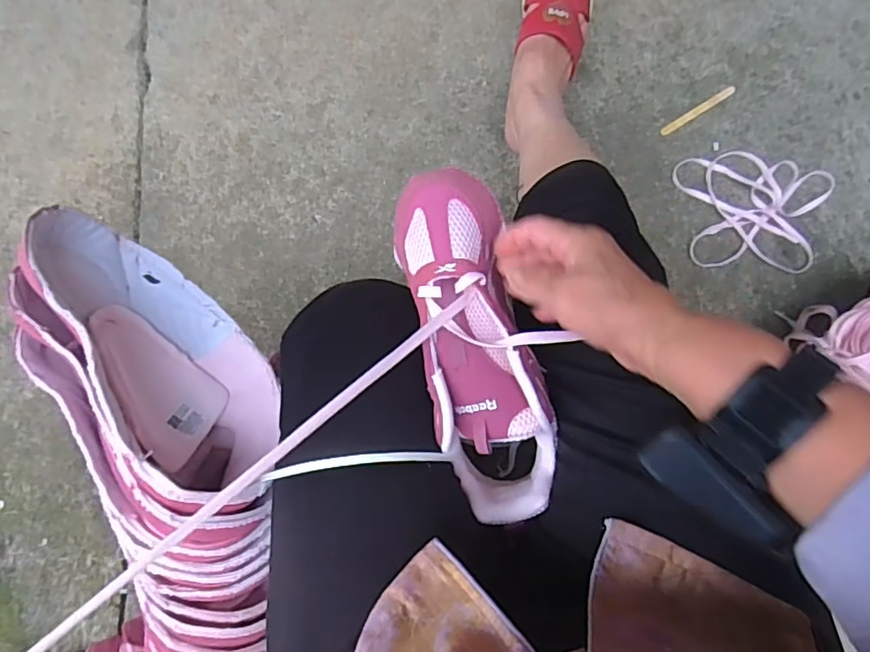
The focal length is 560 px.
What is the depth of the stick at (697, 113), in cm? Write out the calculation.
Endpoints: (660, 134), (736, 87)
True size ≈ 12.1 cm
Size in pixels = sqrt((736 - 660)^2 + (134 - 87)^2) = 89 px
Depth = focal length * true size / size in pixels = 560 * 12.1 / 89 = 76.1 cm
